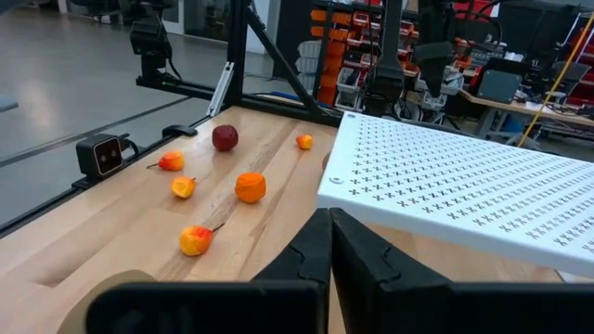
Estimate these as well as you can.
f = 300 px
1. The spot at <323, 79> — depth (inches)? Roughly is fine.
119in
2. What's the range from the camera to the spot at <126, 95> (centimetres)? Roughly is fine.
325cm
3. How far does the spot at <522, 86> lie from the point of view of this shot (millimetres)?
2711mm
